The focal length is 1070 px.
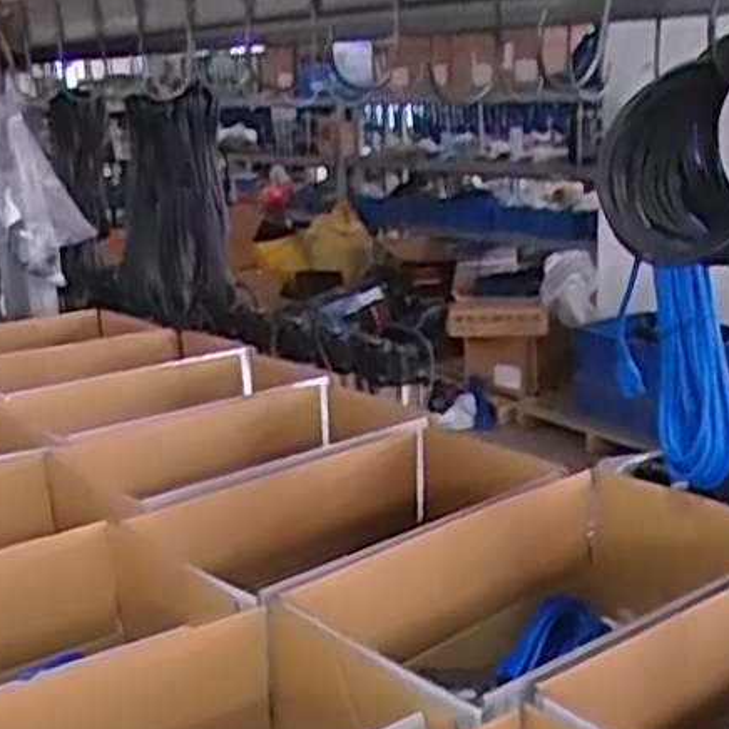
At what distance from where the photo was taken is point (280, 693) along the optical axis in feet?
2.683

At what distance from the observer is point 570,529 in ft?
3.277

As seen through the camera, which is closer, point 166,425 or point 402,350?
point 166,425

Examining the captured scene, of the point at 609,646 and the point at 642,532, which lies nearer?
the point at 609,646

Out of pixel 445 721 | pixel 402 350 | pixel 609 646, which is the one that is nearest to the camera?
pixel 445 721

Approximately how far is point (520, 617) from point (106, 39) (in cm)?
70.3

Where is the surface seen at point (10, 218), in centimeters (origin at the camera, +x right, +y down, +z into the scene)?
(-40.0, -16.5, 123.5)

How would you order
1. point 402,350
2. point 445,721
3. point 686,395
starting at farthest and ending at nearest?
point 402,350 → point 686,395 → point 445,721

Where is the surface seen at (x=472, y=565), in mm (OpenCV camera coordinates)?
(99, 184, 965)

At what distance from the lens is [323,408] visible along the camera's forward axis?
138.8 cm

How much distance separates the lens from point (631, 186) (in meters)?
0.523

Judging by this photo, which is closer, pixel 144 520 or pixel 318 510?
pixel 144 520

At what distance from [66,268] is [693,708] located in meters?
0.894

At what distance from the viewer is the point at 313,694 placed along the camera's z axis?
81.9cm

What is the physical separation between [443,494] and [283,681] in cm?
42.7

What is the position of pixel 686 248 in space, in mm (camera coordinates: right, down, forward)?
(155, -56, 508)

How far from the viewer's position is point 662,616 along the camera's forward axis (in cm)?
76.2

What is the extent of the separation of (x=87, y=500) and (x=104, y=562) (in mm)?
321

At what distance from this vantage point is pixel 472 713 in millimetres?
665

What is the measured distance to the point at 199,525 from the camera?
104.9cm

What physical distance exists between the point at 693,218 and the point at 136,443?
838mm

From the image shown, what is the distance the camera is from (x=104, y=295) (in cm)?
195.8

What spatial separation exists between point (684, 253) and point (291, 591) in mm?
464
